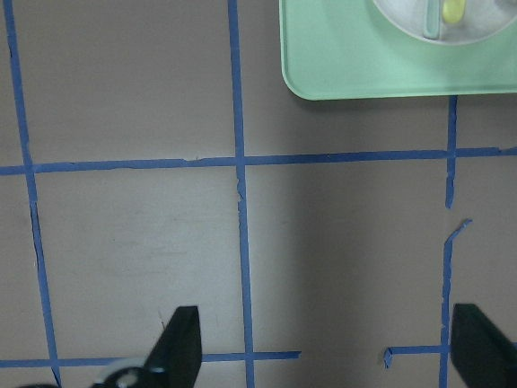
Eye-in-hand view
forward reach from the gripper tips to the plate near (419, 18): 343 mm
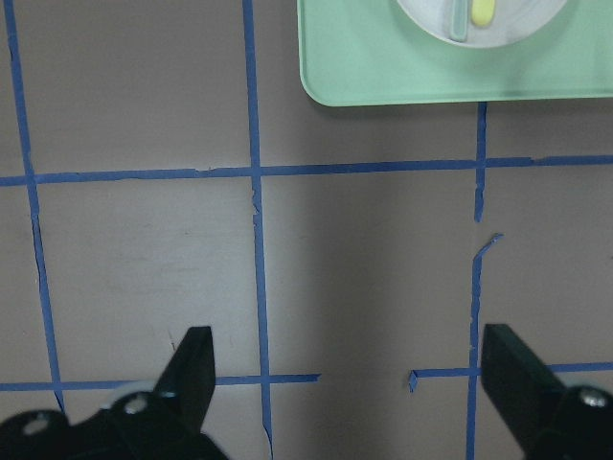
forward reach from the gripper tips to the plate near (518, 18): 346 mm
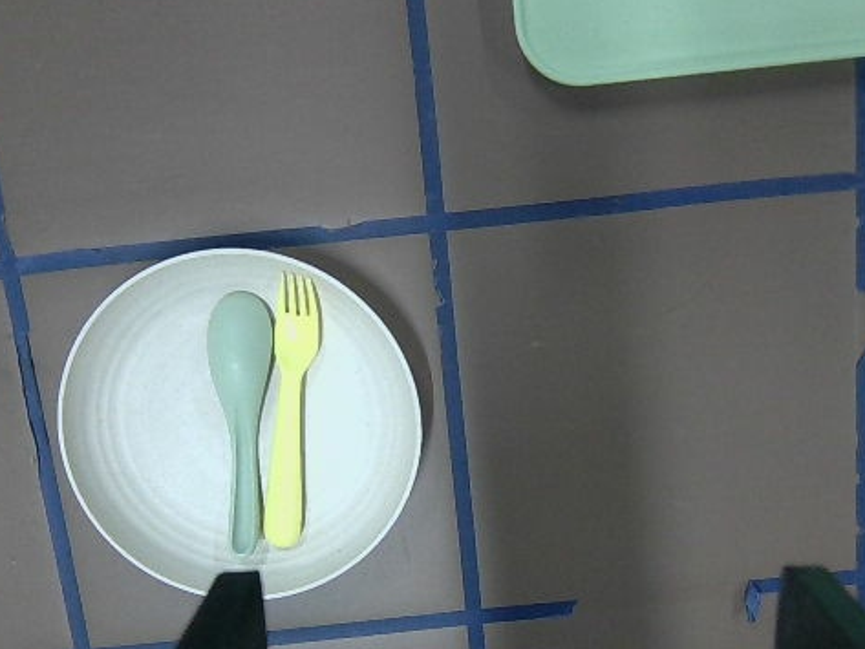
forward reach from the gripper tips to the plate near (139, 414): 332 mm
